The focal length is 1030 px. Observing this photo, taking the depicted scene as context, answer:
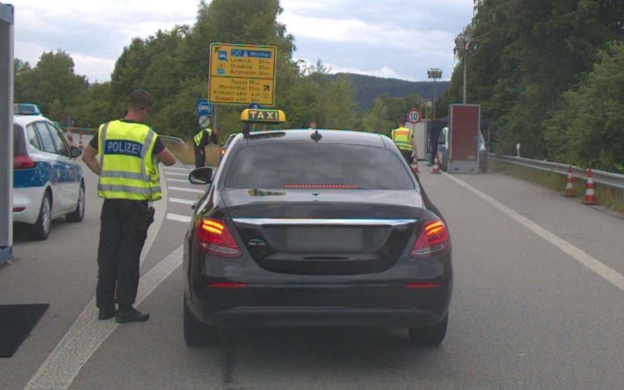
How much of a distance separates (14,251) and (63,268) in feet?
4.24

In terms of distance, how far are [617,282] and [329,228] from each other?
514cm

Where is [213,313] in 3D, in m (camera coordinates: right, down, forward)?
(-0.59, 0.68, 6.29)

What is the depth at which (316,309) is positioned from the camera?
6.27 metres

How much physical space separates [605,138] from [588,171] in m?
2.51

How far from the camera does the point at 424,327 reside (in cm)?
707

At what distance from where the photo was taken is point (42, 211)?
13.7 metres

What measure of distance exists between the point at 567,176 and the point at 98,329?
19906 millimetres

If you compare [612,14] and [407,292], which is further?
[612,14]

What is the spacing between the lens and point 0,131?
472 inches

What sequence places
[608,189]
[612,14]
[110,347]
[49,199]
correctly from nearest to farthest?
[110,347], [49,199], [608,189], [612,14]

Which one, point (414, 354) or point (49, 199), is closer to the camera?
point (414, 354)

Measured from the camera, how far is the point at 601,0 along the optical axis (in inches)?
1556

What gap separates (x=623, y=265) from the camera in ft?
38.8

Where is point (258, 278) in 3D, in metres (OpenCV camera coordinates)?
(-0.32, 0.48, 6.28)

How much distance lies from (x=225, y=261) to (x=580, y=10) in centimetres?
3576

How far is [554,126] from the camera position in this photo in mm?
36739

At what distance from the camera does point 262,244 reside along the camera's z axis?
20.7 ft

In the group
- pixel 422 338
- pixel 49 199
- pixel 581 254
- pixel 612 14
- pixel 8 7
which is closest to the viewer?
pixel 422 338

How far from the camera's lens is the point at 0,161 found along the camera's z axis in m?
12.0

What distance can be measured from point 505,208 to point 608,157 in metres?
4.02

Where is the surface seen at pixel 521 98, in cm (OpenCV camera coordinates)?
(1094, -481, 5292)

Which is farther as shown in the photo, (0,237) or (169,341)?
(0,237)
